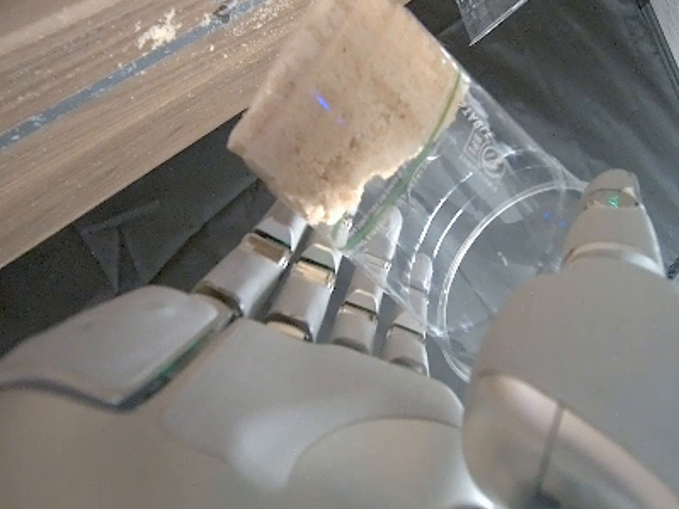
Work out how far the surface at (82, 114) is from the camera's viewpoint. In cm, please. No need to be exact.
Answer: 31
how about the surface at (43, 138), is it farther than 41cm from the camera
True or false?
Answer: False.
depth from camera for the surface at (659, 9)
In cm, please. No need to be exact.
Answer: 154
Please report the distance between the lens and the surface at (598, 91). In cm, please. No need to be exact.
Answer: 79
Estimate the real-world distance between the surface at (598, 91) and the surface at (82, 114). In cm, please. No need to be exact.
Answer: 95
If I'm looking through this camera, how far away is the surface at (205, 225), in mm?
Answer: 574
